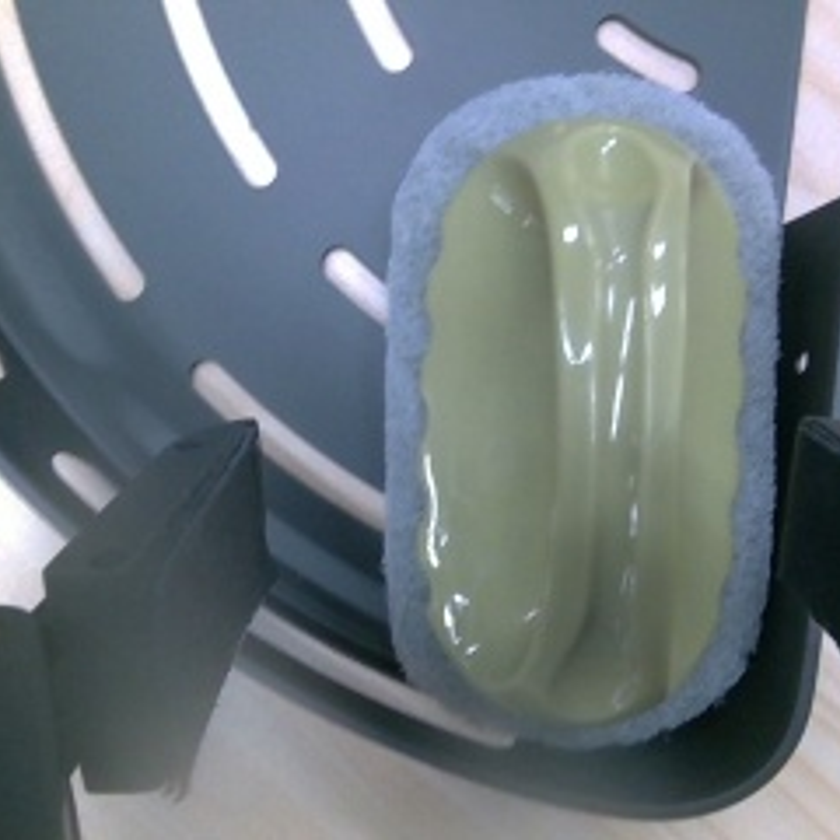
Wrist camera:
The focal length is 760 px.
Prompt: Let me know whether the sponge @ [582, 421] exceeds 4 in in width. Answer yes or no.
Response: No

Prompt: longest dimension the sponge @ [582, 421]
Roughly is fine.
Response: Around 5 in

Prompt: distance from camera to the sponge @ [582, 421]? Roughly is fine.
Response: Around 5 in

